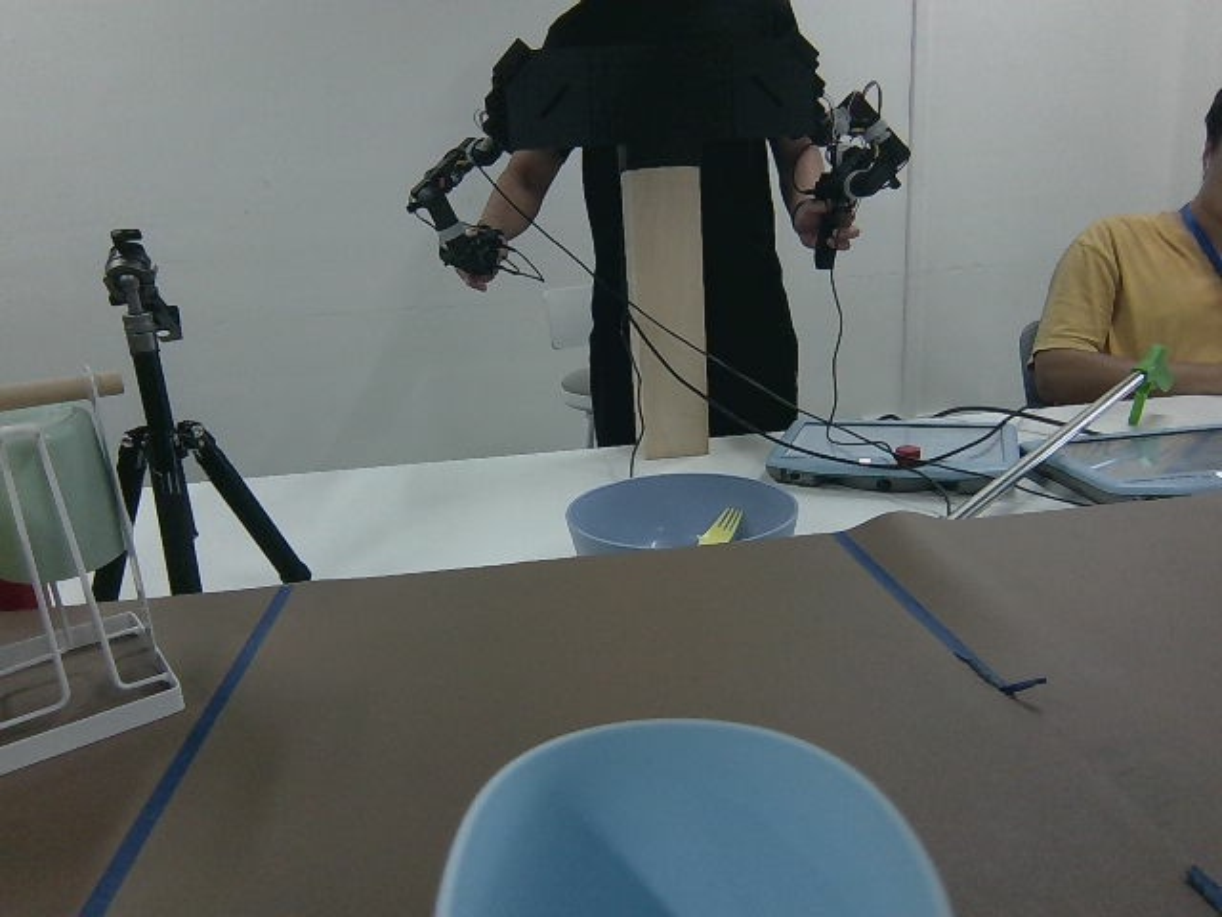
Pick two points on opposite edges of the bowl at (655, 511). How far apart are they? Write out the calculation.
Physical size ≈ 19.6 cm
Edge pixels: (568, 521), (792, 499)
Size in pixels = sqrt((792 - 568)^2 + (521 - 499)^2) = 225 px
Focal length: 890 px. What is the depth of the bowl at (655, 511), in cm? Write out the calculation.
Depth = focal length * physical size / size in pixels = 890 * 19.6 / 225 = 77.5 cm
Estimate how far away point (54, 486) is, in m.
0.449
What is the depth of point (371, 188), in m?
2.280
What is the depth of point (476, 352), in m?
2.438
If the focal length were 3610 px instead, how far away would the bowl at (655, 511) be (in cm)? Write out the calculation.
Depth = focal length * physical size / size in pixels = 3610 * 19.6 / 225 = 314.5 cm
